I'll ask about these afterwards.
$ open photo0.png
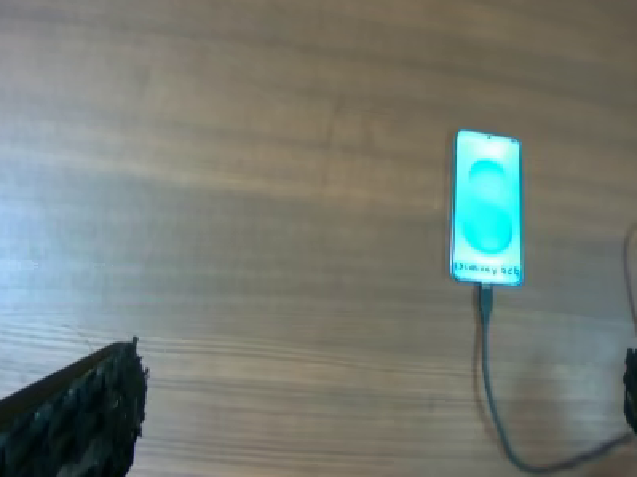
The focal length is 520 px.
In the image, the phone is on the right.
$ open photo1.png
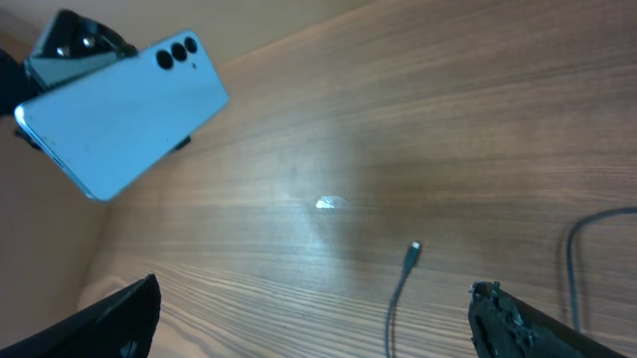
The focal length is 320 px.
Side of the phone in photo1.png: left.
